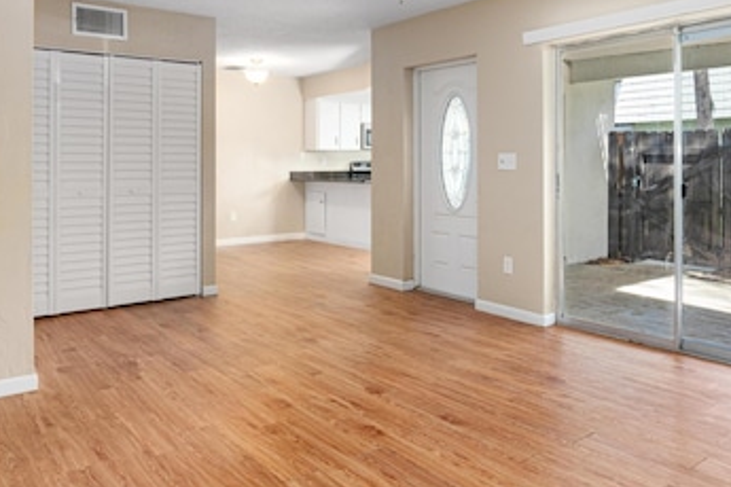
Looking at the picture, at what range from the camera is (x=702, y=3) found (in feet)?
11.0

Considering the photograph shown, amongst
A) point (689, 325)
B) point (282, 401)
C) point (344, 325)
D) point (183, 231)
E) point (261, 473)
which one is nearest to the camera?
point (261, 473)

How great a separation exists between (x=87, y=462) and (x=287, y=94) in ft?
23.8

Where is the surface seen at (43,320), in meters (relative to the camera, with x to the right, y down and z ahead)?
(-2.38, 0.55, 4.83)

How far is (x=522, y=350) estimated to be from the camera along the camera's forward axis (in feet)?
13.1

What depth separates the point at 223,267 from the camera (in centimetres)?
709

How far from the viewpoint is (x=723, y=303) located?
3.77m

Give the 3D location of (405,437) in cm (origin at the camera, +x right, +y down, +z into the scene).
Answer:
(18, 82, 276)

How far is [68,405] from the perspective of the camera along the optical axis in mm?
3209

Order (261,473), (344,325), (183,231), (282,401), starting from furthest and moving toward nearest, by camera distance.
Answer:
(183,231) → (344,325) → (282,401) → (261,473)

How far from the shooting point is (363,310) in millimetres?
5083

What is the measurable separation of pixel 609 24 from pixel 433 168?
2131 mm

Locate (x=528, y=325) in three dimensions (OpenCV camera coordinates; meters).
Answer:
(1.21, 0.58, 4.60)

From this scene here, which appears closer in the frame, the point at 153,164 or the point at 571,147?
the point at 571,147

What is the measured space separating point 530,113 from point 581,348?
1.69 meters

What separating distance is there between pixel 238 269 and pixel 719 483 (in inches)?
212

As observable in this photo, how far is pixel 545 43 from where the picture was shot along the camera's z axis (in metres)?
4.28

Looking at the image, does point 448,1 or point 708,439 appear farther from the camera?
point 448,1

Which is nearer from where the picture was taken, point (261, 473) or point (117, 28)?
point (261, 473)

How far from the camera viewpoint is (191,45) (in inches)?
210

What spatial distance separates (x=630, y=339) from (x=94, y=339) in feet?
11.7

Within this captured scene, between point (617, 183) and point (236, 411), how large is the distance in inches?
114

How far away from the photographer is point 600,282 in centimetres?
448
